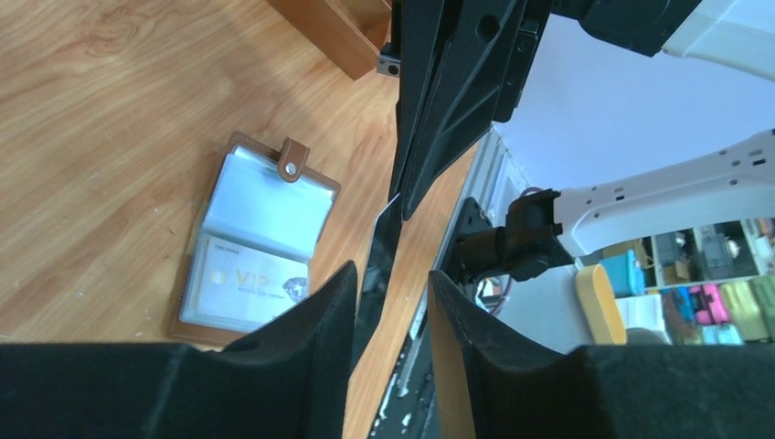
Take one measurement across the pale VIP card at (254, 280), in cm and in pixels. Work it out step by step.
Real size ≈ 5.3 cm
Endpoints: (247, 321), (259, 252)
Size in pixels = √((259 − 247)² + (321 − 252)²) = 70 px
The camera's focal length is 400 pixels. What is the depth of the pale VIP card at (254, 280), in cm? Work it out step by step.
Distance from the camera = focal length × real size / size in pixels = 400 × 5.3 / 70 = 30.3 cm
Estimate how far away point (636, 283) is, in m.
3.340
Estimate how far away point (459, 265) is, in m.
0.513
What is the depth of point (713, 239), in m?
3.708
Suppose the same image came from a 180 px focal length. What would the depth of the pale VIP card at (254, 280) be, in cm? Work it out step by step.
Distance from the camera = focal length × real size / size in pixels = 180 × 5.3 / 70 = 13.6 cm
